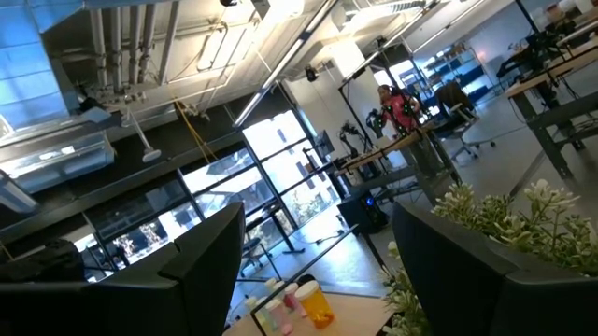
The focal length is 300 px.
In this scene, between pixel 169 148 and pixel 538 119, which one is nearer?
pixel 538 119

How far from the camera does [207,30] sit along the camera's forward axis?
2743 mm

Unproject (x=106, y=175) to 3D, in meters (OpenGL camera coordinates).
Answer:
(-2.583, -0.098, -4.041)

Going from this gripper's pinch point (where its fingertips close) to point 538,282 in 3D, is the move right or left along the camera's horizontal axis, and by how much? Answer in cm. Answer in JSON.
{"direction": "right", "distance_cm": 3.1}

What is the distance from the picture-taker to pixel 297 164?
458.5 cm

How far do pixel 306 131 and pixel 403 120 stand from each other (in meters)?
1.767

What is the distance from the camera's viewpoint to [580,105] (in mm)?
2032

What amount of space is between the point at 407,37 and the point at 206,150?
3415 millimetres

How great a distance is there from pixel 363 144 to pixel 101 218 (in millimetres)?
3508

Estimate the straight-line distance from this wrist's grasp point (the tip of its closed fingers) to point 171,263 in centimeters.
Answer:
5.8

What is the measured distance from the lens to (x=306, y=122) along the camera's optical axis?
4559mm

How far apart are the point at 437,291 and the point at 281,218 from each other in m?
4.370

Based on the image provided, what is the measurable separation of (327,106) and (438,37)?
1.952 m

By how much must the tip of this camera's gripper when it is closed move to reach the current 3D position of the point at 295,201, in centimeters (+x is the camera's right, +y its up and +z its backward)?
(-6.9, -47.6, -452.8)

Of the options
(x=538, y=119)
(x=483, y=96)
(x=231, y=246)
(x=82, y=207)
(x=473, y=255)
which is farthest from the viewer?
(x=483, y=96)

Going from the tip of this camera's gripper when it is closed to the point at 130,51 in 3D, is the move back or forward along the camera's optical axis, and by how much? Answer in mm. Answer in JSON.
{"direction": "forward", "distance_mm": 2295}

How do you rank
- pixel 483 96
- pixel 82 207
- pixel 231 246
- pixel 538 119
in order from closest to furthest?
pixel 231 246 < pixel 538 119 < pixel 82 207 < pixel 483 96

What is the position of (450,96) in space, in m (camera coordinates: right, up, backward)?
(1.762, 0.841, -3.518)

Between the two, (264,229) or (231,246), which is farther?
(264,229)

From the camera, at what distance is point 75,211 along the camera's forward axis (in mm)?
3826

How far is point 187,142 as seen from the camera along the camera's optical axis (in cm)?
431.2

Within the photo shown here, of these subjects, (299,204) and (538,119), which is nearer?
(538,119)

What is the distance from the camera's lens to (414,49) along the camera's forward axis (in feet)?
15.039

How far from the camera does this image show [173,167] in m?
4.188

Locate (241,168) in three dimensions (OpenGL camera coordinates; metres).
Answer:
(-0.843, 0.003, -4.420)

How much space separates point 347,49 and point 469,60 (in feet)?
6.233

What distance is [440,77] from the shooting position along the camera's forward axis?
4410mm
